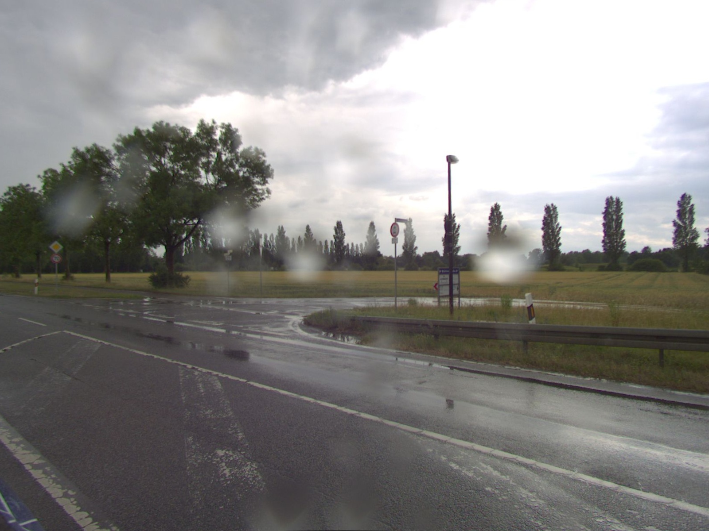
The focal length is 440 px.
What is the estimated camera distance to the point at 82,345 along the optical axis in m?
8.82

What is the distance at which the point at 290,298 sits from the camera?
26653 millimetres

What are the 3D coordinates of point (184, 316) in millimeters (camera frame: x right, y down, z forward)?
(-6079, 1771, 15628)

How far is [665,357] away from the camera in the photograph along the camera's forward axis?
7.30m

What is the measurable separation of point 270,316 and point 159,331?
4.95m

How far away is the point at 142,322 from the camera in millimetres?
13509

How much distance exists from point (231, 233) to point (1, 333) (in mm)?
20724

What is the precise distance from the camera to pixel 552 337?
7679 millimetres

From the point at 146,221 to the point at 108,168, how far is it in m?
6.68

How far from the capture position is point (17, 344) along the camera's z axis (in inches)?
355

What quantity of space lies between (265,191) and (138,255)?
53.9 feet

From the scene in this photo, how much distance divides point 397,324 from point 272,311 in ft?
28.8

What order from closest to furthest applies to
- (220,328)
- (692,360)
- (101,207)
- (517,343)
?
(692,360) → (517,343) → (220,328) → (101,207)

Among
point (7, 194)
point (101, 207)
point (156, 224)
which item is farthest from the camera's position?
point (7, 194)

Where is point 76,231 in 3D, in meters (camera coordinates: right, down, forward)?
(-24.95, -2.97, 39.05)

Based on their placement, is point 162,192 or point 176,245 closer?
point 162,192

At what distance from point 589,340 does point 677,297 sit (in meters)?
25.3

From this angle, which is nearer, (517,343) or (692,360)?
(692,360)

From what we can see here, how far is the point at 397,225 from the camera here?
58.0ft

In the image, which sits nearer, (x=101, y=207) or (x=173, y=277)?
(x=173, y=277)

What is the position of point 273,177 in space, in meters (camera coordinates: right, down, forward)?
(-6.69, -7.04, 36.31)

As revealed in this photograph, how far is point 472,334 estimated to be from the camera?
28.4ft

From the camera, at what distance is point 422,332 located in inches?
381
